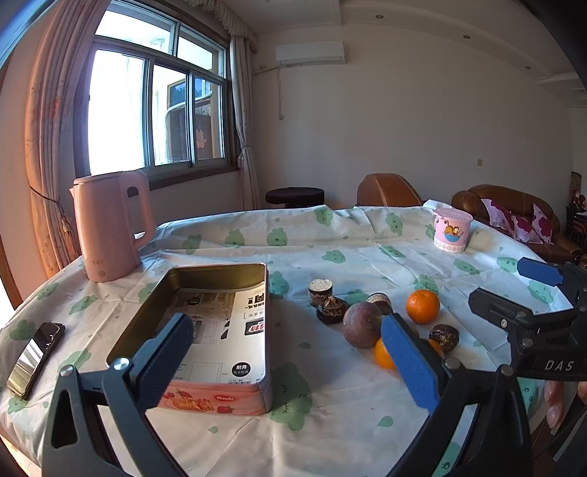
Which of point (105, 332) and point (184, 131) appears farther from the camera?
point (184, 131)

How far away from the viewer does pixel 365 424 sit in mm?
129

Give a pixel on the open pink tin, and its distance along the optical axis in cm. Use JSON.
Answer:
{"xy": [203, 330], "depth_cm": 24.2}

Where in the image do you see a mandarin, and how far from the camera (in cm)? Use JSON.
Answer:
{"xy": [423, 306], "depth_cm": 23.0}

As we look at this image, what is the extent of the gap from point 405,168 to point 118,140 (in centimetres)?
267.5

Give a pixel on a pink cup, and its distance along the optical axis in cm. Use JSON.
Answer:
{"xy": [451, 230], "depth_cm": 41.7}

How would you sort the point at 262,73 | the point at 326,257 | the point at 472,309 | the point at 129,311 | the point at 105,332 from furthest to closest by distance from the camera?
1. the point at 262,73
2. the point at 326,257
3. the point at 129,311
4. the point at 105,332
5. the point at 472,309

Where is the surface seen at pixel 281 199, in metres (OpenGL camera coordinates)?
(-0.116, 0.372, -2.147)

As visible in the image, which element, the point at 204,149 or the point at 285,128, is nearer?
the point at 204,149

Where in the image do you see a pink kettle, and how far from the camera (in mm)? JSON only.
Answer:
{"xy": [110, 226], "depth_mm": 340}

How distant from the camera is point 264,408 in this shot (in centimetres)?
14.2

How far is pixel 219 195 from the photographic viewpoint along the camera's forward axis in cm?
205.0

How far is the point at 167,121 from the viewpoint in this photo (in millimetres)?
1403

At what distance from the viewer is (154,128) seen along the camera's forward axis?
1275 mm

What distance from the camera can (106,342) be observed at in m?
0.19

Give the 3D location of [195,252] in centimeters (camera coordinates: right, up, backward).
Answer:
(-20.4, -2.7, -44.3)

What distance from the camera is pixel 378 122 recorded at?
7.163 ft

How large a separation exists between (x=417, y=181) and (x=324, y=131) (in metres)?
1.21

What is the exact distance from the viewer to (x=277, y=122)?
2.41 metres

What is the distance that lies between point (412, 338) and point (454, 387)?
0.03 meters

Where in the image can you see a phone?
(34, 358)

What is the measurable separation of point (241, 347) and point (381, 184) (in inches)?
57.74

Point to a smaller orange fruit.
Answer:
[383, 354]
